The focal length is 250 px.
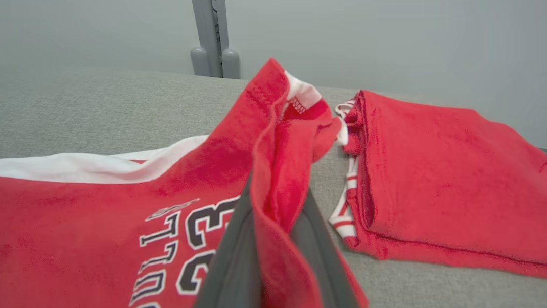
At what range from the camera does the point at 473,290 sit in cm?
16.6

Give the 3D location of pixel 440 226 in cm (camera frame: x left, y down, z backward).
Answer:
(-11.8, 5.1, -17.3)

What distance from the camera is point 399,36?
477mm

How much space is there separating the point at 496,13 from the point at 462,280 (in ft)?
1.687

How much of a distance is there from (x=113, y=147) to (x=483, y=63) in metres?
0.681

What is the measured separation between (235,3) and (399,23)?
318mm

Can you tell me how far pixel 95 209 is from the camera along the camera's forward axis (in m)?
0.167

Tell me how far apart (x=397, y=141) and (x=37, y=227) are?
26.5 cm

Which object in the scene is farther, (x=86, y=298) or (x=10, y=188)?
(x=10, y=188)

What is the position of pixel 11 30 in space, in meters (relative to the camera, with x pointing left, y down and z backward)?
(0.597, -0.280, -0.531)

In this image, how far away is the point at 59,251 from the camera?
0.149m

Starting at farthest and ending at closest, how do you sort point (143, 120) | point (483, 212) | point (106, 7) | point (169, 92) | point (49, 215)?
1. point (106, 7)
2. point (169, 92)
3. point (143, 120)
4. point (483, 212)
5. point (49, 215)

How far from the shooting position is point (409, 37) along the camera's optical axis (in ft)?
1.559

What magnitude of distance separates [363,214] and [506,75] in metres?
0.607

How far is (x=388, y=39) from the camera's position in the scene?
0.484m

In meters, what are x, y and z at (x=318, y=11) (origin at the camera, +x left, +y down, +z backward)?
(-0.085, -0.271, -0.454)

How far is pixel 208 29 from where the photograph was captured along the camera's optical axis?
50.4 cm

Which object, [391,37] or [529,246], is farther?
[391,37]

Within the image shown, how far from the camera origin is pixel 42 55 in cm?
57.9

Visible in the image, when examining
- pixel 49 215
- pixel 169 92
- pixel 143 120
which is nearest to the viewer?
pixel 49 215

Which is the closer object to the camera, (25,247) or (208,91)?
(25,247)

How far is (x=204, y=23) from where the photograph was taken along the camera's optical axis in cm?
49.5

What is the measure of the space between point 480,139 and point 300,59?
0.403 metres
